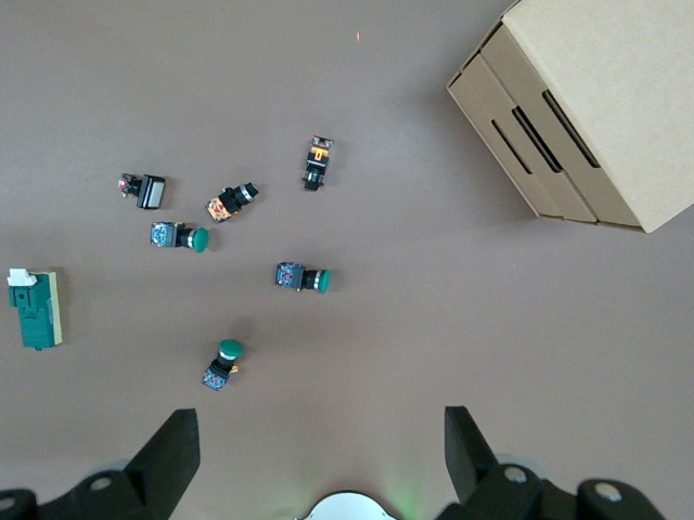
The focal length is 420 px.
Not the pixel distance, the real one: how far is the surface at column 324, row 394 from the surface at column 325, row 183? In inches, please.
approx. 13.6 inches
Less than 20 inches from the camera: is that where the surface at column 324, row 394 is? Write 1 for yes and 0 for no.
0
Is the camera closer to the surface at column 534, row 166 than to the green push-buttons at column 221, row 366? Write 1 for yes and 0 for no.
1
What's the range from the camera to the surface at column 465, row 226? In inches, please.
approx. 25.4 inches
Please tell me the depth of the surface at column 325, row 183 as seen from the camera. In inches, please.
approx. 25.2 inches
